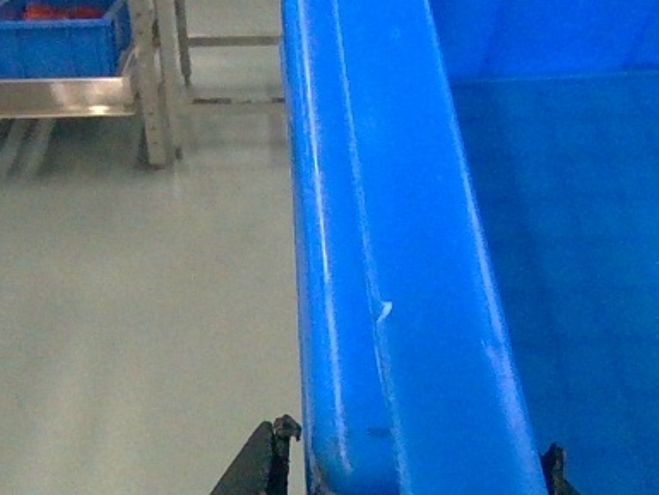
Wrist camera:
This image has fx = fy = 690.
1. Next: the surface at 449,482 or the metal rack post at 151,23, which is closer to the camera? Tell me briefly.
The nearer one is the surface at 449,482.
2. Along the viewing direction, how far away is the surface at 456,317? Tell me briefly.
It's 7.9cm away.
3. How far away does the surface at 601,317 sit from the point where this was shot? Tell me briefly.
Approximately 25.8cm.
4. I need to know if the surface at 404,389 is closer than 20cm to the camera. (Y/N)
Y.
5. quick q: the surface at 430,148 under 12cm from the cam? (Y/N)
Y.
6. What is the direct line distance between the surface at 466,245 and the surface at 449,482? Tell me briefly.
Approximately 2.8cm.
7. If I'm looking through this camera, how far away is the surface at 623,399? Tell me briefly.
Estimated at 24.1cm.
